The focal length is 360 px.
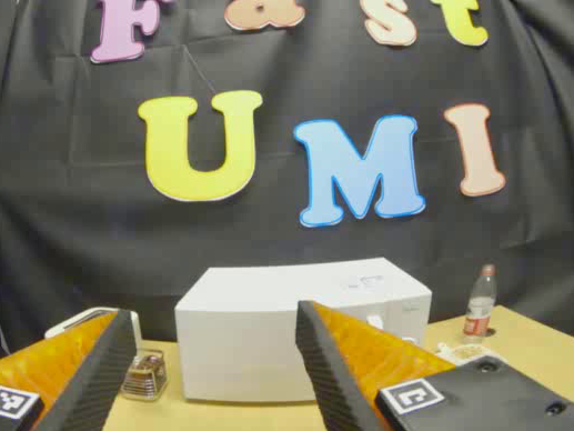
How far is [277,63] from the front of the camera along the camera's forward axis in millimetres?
980

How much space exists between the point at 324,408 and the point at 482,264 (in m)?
1.102

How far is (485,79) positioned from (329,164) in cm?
72.1

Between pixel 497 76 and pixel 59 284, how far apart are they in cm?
168.3

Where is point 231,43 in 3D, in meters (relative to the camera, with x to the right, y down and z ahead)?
(-0.155, -0.601, 0.972)

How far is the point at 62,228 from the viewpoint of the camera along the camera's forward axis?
0.872m

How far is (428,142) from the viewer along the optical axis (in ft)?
3.359

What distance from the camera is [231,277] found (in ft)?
2.670

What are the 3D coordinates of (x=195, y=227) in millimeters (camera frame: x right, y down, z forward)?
(-244, 40, 943)

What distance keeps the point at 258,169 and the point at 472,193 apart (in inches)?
26.87

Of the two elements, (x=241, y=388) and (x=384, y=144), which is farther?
(x=384, y=144)

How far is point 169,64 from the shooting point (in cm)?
94.6

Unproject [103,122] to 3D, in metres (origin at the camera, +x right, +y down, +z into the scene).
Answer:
(-0.536, -0.300, 0.909)

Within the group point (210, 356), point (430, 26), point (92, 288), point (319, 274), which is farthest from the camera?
point (430, 26)

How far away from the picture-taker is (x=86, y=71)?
911 millimetres

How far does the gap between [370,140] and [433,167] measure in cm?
22.6

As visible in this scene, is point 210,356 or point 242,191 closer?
point 210,356

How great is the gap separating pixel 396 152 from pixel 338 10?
57.5 cm

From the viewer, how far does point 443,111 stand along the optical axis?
103.3cm

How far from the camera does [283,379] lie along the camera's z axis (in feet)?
2.040

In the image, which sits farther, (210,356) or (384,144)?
(384,144)

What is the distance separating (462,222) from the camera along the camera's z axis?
1.018 meters

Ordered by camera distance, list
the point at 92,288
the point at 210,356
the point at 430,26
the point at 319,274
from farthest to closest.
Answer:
the point at 430,26, the point at 92,288, the point at 319,274, the point at 210,356
